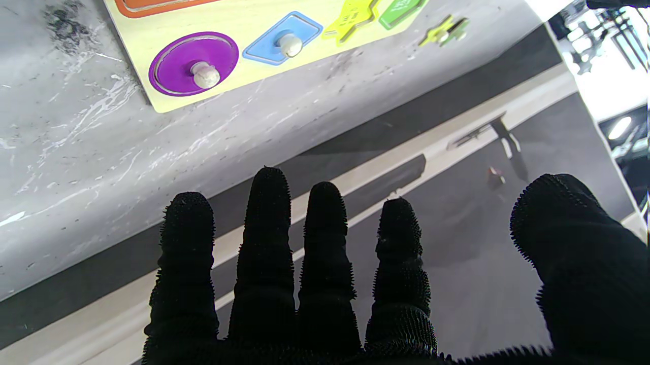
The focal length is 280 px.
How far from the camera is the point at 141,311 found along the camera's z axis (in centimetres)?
39.6

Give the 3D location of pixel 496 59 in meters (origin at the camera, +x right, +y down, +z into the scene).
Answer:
(0.489, -0.354, 0.769)

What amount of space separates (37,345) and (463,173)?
817 millimetres

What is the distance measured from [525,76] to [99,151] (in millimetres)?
1008

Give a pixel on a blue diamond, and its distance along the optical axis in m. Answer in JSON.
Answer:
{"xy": [282, 44], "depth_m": 0.167}

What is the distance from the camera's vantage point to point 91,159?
0.604ft

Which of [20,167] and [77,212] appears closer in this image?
[20,167]

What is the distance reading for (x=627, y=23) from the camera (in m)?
2.765

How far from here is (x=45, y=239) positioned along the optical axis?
0.259 meters

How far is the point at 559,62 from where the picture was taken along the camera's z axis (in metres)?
0.852

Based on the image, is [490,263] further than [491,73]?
No

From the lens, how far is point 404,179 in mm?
617

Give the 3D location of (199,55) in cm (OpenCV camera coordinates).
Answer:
(-6.3, -6.8, 14.4)

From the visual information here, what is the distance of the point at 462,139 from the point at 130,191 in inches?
27.15

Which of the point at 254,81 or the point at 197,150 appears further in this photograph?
the point at 197,150

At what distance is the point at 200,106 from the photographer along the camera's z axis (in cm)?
19.8

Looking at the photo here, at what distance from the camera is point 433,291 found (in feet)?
1.960

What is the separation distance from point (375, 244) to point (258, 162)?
298 millimetres
